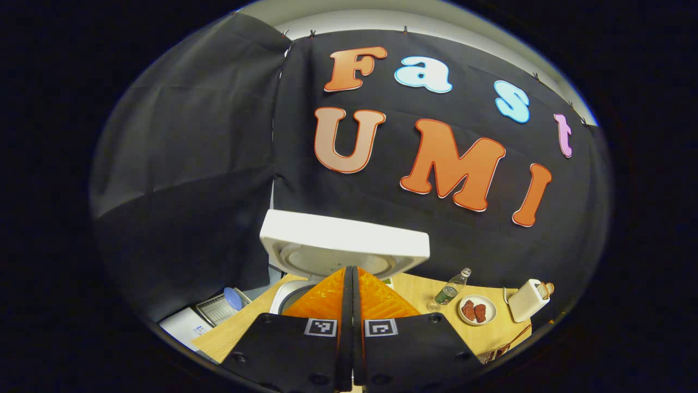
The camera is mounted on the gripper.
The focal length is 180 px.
**Question:** Between the spot at pixel <452, 92> and the raised lid seen at <343, 240>, which is nearer the lens?
**Answer:** raised lid seen at <343, 240>

**Question:** Find the depth of the spot at pixel <434, 237>. [cm] Just the number.
**Answer:** 61.2

**Question:** Estimate the distance from the camera to the spot at pixel <289, 234>. [cm] Just the number.
**Answer:** 13.8

**Question:** the spot at pixel <332, 205> or the spot at pixel <443, 177> nearer to camera
**Answer:** spot at pixel <443, 177>

**Question:** Please give distance of the spot at pixel <316, 304> from the raised lid seen at <343, 240>. [cm] Just the number.
**Answer:** 7.0

**Question:** How far do you reckon the spot at pixel <443, 177> is from the spot at pixel <343, 73>? [cm] Just the number.
**Answer:** 71.1

**Question:** I'd like to know which is nearer the camera: the spot at pixel <316, 304> or the spot at pixel <343, 73>.
**Answer:** spot at pixel <316, 304>

